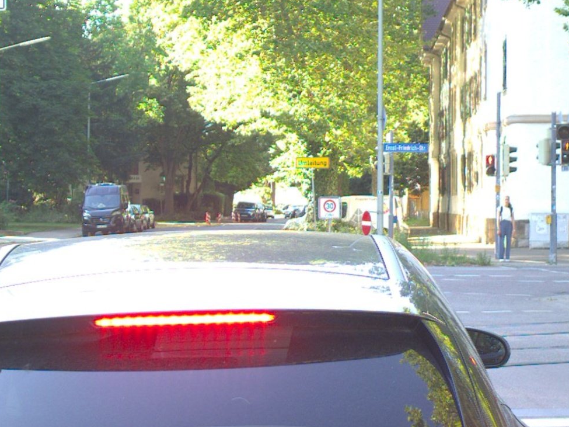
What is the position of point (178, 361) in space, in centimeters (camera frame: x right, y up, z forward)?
(-22, -31, 414)

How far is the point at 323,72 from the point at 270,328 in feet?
199

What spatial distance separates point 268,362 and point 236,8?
5892cm

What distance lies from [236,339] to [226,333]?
0.30 feet

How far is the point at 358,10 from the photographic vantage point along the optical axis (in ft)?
203

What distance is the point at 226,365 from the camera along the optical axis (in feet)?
13.2

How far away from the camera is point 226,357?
4.03 metres

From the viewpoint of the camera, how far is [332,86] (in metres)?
65.5

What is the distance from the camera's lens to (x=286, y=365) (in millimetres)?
4107

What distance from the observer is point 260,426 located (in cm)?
388

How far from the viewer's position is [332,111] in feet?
207

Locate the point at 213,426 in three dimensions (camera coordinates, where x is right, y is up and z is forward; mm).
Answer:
(-139, -413, 3894)

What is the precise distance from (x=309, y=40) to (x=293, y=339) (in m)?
59.9

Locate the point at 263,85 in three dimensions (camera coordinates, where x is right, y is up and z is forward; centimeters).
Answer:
(-77, 469, 7387)

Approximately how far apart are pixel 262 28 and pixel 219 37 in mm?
5263

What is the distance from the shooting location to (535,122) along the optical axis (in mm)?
58694

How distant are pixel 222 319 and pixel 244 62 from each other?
6740 cm

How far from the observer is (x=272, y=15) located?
6599 centimetres
